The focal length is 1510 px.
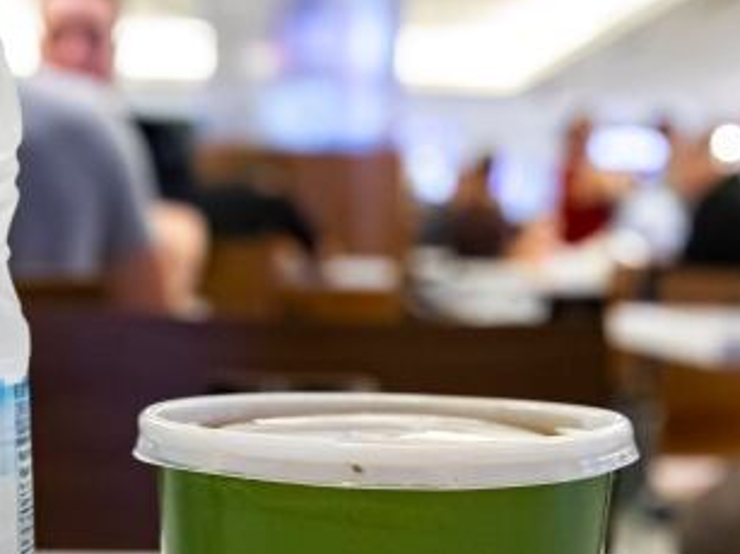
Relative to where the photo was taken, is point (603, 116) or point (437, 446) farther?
point (603, 116)

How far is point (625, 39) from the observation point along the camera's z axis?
44.7 ft

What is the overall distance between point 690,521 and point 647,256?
20.0 ft

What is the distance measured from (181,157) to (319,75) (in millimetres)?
2959

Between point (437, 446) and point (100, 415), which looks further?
point (100, 415)

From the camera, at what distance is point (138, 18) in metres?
15.9

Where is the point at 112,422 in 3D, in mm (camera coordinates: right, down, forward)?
(-221, 125, 1277)

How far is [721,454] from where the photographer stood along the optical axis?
3125 mm

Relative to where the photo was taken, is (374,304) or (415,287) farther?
(415,287)

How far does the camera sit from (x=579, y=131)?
8.71 m

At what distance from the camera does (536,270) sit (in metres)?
6.10

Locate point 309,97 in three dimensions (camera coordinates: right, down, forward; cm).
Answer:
(-33, -98, 833)

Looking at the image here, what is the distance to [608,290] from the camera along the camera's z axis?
448 cm

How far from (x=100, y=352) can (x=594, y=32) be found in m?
13.1

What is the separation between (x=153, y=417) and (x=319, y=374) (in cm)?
67

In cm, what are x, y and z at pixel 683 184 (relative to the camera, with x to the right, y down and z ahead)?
(164, -48, 805)

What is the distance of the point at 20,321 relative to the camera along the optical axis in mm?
604

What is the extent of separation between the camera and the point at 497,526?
1.72 ft

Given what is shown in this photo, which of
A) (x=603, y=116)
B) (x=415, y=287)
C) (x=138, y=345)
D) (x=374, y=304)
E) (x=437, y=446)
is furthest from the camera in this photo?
(x=603, y=116)

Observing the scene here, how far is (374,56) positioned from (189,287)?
5212 millimetres

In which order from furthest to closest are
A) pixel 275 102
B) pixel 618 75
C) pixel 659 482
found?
pixel 618 75 → pixel 275 102 → pixel 659 482

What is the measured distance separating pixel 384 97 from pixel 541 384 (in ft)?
23.8

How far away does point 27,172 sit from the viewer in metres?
2.18
